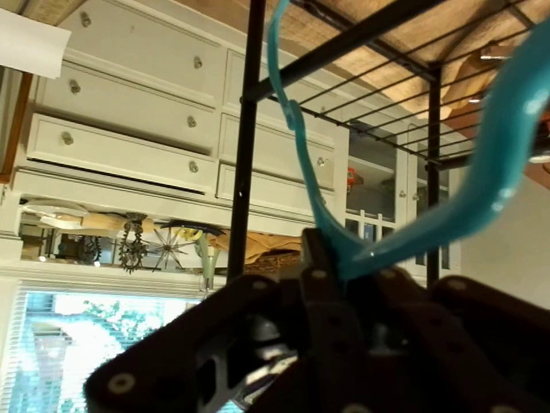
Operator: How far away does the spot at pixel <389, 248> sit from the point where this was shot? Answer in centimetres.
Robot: 12.0 cm
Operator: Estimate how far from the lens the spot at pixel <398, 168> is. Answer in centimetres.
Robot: 248.2 cm
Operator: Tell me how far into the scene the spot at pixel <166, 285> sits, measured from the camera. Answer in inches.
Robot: 76.8 in
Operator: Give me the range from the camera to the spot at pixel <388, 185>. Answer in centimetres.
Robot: 254.8 cm
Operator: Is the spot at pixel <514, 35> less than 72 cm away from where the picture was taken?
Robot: yes
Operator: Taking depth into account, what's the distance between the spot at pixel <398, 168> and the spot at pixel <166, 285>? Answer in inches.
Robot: 57.4 in
